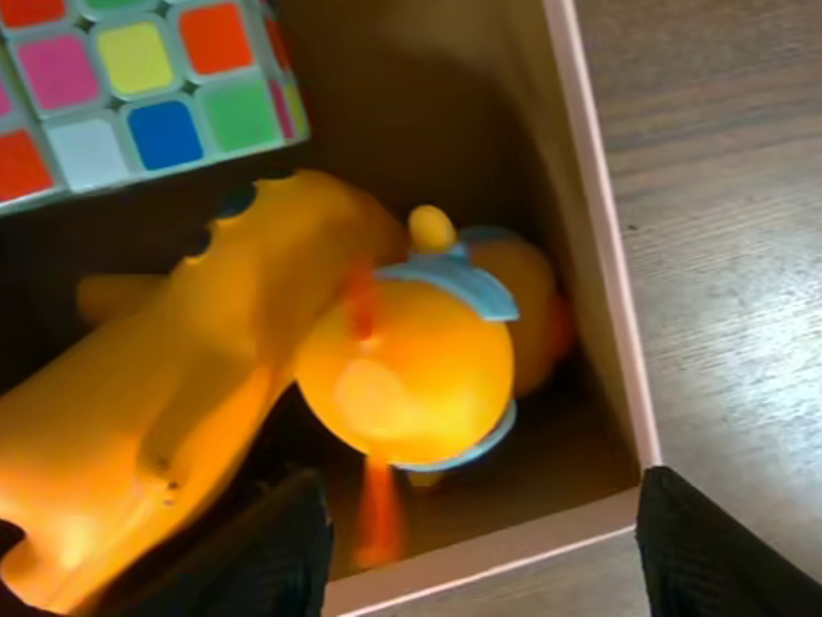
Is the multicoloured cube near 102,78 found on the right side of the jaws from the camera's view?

no

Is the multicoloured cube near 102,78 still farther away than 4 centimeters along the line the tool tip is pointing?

yes

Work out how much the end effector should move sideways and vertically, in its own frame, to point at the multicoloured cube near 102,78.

left by 9.5 centimeters, up by 5.6 centimeters

